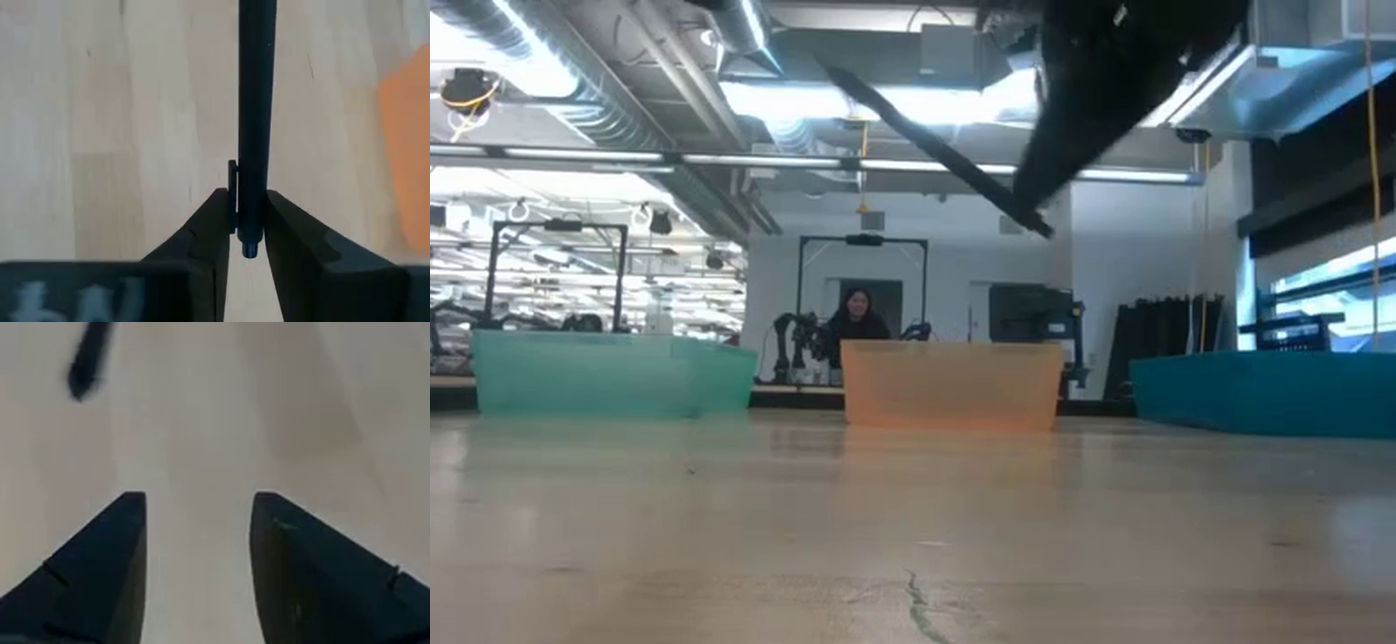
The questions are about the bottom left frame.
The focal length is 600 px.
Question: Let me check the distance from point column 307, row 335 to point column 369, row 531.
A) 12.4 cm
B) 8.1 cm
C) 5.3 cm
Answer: A

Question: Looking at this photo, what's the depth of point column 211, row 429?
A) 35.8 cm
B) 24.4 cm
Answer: A

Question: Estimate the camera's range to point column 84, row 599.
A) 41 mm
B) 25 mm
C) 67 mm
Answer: C

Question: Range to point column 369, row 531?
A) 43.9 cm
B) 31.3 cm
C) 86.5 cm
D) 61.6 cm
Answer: B

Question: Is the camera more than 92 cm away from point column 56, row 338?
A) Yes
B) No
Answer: B

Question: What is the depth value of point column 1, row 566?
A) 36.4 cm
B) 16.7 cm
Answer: A

